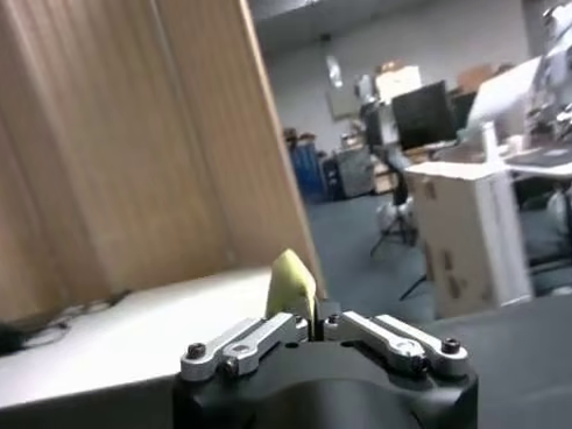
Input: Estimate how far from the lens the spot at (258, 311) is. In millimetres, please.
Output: It's roughly 906mm from the lens.
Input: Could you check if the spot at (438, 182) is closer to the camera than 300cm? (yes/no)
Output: Yes.
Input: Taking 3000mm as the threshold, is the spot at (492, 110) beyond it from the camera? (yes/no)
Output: No.
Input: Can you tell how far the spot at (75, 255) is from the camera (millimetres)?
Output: Roughly 1577mm.
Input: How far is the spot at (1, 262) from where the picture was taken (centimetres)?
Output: The spot at (1, 262) sits about 161.1cm away.
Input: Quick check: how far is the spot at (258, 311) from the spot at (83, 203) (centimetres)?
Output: It comes to 90.4cm.
